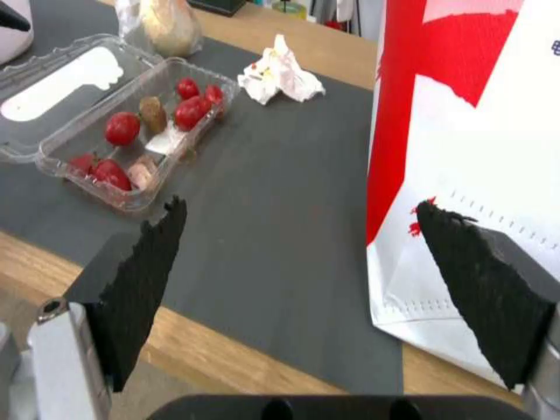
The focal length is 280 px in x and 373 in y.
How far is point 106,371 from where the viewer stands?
0.075 metres

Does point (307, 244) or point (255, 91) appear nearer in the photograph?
point (307, 244)

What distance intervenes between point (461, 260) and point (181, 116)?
28.6 centimetres

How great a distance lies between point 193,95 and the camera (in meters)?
0.362

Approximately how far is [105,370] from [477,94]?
0.175 m

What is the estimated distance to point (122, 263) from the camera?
0.264 feet

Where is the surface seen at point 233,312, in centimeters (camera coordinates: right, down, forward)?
(-3.6, 5.7, 20.9)

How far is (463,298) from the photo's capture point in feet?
0.328

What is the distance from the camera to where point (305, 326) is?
21.2 cm

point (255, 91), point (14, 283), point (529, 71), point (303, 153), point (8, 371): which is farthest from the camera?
point (255, 91)

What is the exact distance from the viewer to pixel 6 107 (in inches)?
12.05

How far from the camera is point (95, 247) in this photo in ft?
0.729

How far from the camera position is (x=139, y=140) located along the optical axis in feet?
0.987

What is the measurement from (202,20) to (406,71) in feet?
1.711

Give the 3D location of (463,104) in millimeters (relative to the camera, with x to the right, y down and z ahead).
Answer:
(93, -41, 145)

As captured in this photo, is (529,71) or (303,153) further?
(303,153)

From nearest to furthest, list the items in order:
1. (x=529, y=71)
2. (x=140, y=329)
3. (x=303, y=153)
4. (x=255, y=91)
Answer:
(x=140, y=329) < (x=529, y=71) < (x=303, y=153) < (x=255, y=91)

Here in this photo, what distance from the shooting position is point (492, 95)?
135mm

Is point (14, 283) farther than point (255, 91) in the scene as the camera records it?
No

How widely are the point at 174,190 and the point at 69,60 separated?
0.865 feet

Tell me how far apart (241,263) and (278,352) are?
0.065 metres

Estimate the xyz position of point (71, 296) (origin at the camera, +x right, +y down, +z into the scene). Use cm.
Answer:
(-5.4, 1.7, 7.2)

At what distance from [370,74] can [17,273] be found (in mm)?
556
